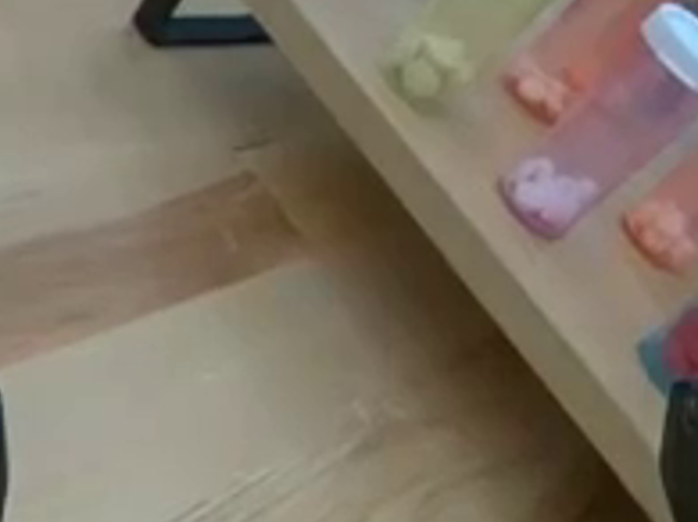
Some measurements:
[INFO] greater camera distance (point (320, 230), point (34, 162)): Point (320, 230).
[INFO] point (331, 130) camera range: 36.4 centimetres.
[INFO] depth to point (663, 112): 28.5 centimetres.
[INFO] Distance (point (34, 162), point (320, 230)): 8.8 centimetres.
